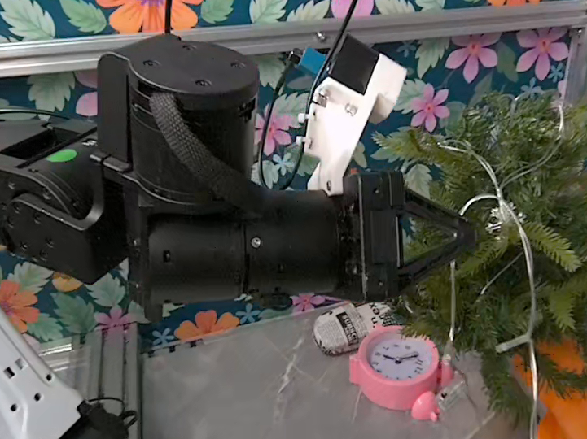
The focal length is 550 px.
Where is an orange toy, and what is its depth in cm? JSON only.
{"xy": [585, 431], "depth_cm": 58.7}
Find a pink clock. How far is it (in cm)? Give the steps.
Pixel: (401, 370)
Edge pixels: (356, 353), (442, 386)
Size in the image = sqrt((442 - 356)**2 + (386 - 353)**2) = 92 px
Actual size ~ 11.6 cm
Depth = focal length * actual size / size in the image = 550 * 11.6 / 92 = 69.3 cm
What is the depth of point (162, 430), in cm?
67.8
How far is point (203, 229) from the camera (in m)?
0.275
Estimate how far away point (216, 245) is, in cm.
27.6
